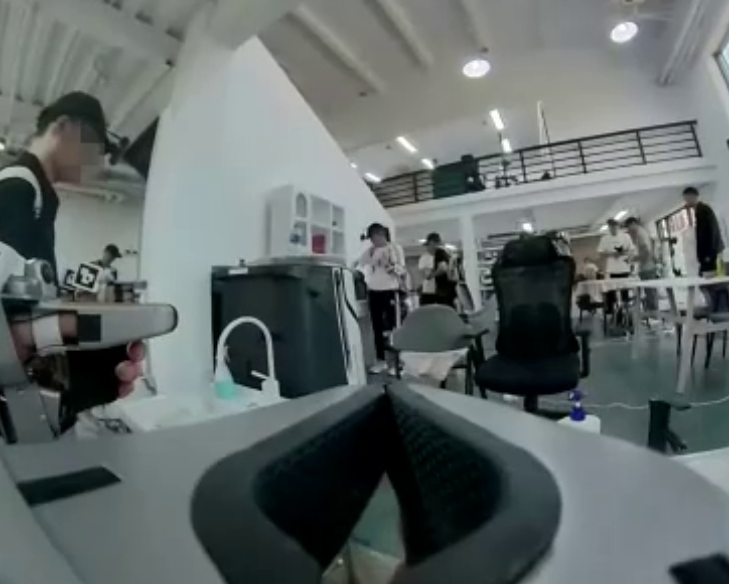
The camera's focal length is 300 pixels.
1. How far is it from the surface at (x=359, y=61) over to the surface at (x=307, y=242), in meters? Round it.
approx. 4.82 m
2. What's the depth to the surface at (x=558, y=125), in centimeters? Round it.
approx. 464 cm
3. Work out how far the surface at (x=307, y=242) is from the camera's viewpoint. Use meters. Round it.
approx. 2.88 m
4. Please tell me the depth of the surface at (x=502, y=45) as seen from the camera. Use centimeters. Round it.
approx. 446 cm
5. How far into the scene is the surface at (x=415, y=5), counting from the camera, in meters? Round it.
approx. 3.89 m
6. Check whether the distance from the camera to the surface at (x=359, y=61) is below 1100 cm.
yes
